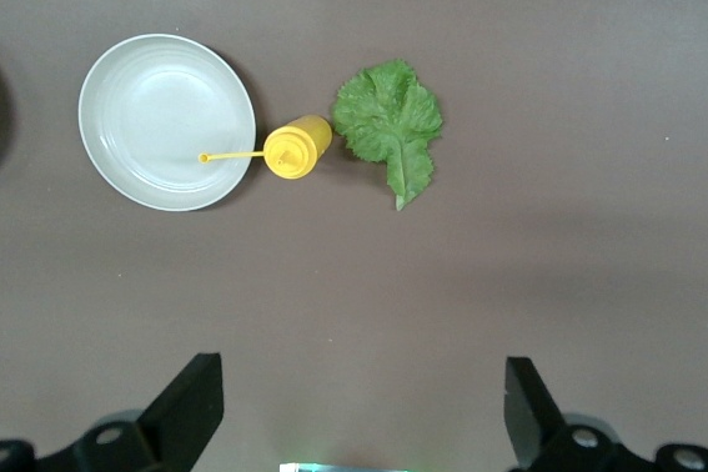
Input: If the left side of the image is trimmed away right up to the gripper, is the yellow bottle located at (295, 145) removed?
Output: Yes.
Input: If you had to nudge the yellow bottle located at (295, 145) out of the gripper's reach, which direction, right or left, in the camera frame would you nudge it?
Output: Left.
